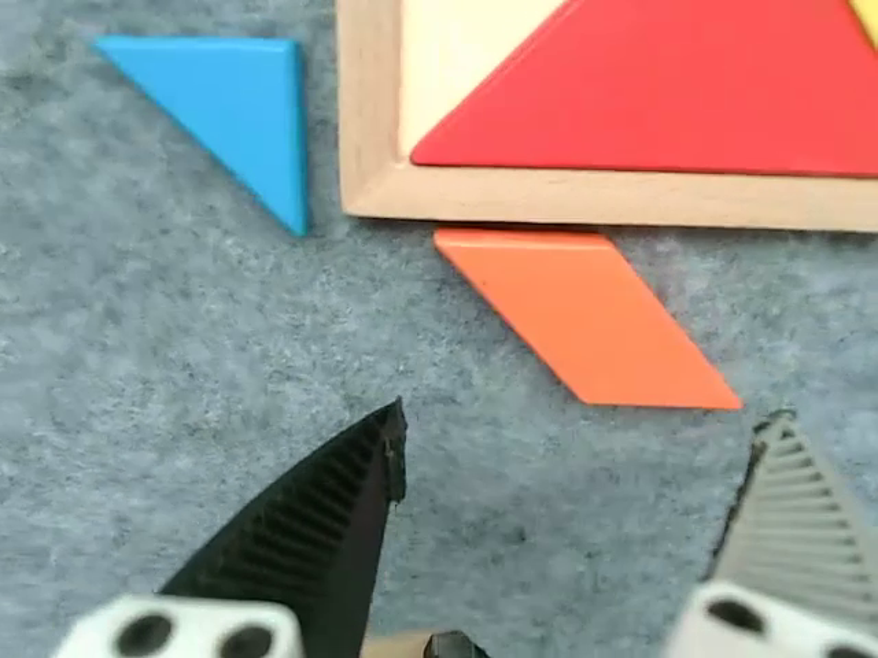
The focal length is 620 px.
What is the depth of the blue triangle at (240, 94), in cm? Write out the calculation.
True size ~ 2.4 cm
Edge pixels: (198, 139), (293, 39)
Size in pixels = sqrt((293 - 198)**2 + (139 - 39)**2) = 138 px
Depth = focal length * true size / size in pixels = 620 * 2.4 / 138 = 10.8 cm
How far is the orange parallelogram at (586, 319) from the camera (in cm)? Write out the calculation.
True size ~ 2.5 cm
Edge pixels: (542, 361), (636, 273)
Size in pixels = sqrt((636 - 542)**2 + (361 - 273)**2) = 129 px
Depth = focal length * true size / size in pixels = 620 * 2.5 / 129 = 12.0 cm
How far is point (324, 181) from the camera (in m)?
0.122
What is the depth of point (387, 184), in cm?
11.3
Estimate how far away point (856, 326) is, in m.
0.132
